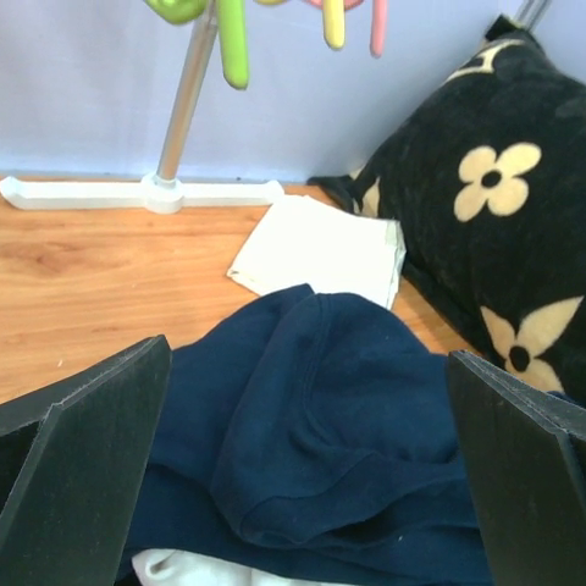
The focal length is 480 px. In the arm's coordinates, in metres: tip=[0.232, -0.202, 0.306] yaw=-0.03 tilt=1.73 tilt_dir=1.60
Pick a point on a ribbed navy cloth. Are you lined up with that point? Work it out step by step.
Ribbed navy cloth: at (305, 460)
Spot straight below the gripper: (239, 481)
Gap right in the picture: about 0.032 m
Gap up in the picture: about 0.021 m
Picture right, in the arm's axes = (cos(yaw), sin(yaw)) = (cos(-0.03), sin(-0.03)) = (1.000, -0.030)
Picture up, in the arm's axes = (-sin(yaw), cos(yaw)) = (0.030, 1.000)
Move = gap right * picture right + gap up * picture up = 0.032 * (1.000, -0.030) + 0.021 * (0.030, 1.000) = (0.033, 0.020) m
Goal = tip + move = (0.232, -0.202) + (0.033, 0.020) = (0.265, -0.182) m
Distance to move = sqrt(0.033^2 + 0.020^2) = 0.039 m
Lined up (within 0.02 m)? 0.039 >= 0.02, so no
